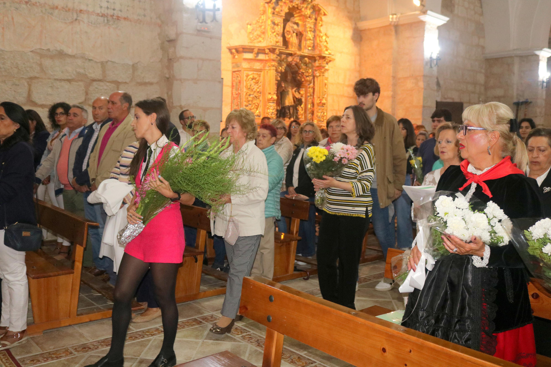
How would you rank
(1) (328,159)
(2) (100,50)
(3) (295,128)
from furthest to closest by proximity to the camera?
(3) (295,128), (2) (100,50), (1) (328,159)

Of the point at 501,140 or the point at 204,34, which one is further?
the point at 204,34

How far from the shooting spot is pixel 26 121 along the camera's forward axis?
134 inches

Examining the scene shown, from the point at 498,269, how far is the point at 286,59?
902 centimetres

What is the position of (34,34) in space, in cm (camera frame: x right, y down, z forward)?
(-308, -190, 618)

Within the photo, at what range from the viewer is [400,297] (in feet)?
15.4

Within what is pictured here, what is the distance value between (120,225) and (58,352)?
0.93 meters

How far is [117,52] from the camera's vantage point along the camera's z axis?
686 cm

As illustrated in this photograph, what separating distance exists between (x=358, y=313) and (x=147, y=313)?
256 cm

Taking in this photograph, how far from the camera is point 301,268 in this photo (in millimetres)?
5713

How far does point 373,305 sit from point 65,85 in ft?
16.1

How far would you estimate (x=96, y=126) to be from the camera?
523cm

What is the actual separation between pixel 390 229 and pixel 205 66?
3685 millimetres

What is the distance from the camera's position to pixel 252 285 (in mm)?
2161

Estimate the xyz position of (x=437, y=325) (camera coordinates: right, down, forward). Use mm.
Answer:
(658, 579, 1975)

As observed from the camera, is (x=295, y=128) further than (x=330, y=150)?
Yes

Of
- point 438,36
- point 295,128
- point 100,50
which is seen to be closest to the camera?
point 100,50

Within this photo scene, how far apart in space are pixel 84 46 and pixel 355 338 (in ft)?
20.1

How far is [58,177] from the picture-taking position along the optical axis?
5.67 m

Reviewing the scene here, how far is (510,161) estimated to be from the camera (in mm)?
2132

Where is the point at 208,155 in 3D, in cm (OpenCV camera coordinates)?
(-36, -15, 261)

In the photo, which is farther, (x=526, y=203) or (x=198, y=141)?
(x=198, y=141)

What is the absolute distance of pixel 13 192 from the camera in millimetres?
3172
